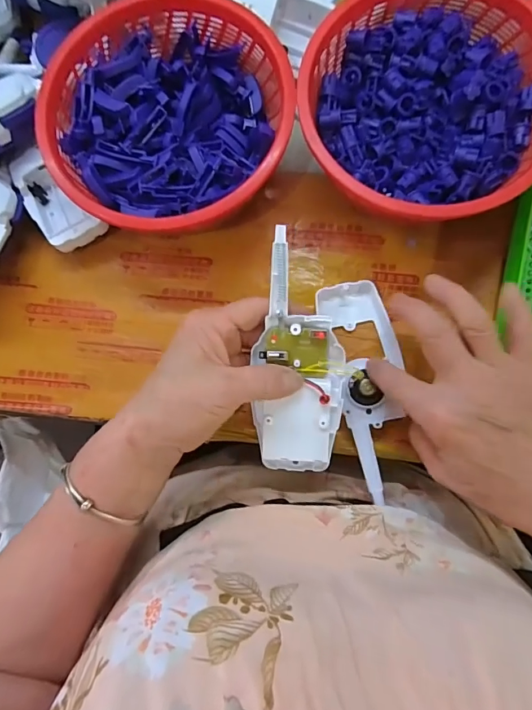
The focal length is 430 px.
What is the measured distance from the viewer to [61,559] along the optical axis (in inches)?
10.51

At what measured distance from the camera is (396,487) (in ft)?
1.152

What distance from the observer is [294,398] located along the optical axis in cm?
29.3

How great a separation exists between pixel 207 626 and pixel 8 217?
1.088 feet

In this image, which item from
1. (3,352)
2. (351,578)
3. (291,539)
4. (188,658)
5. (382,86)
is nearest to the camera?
(188,658)

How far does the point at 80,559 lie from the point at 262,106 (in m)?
0.354

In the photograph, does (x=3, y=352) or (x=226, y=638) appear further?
(x=3, y=352)

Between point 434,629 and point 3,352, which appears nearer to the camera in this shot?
point 434,629

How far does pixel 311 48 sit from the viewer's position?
30.5 cm

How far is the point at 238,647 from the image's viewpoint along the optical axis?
18.8 cm

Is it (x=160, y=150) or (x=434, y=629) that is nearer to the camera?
(x=434, y=629)

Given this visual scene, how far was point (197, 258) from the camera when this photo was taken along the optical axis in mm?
370

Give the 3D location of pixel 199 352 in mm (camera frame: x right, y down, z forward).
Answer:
(-40, -2, 264)

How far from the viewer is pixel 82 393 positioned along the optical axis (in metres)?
0.360

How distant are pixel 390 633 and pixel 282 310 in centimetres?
18.9

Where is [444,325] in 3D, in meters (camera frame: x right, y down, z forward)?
(0.112, -0.018, 0.273)

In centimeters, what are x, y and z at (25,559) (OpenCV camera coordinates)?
(-15.1, 12.8, 26.9)

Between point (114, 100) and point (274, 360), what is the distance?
0.232m

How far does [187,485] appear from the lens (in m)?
0.358

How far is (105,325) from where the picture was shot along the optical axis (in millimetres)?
368

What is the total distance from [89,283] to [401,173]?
0.271 metres

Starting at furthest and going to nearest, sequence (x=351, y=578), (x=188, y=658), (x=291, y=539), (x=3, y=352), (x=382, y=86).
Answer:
(x=3, y=352)
(x=382, y=86)
(x=291, y=539)
(x=351, y=578)
(x=188, y=658)

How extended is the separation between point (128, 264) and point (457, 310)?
26.4cm
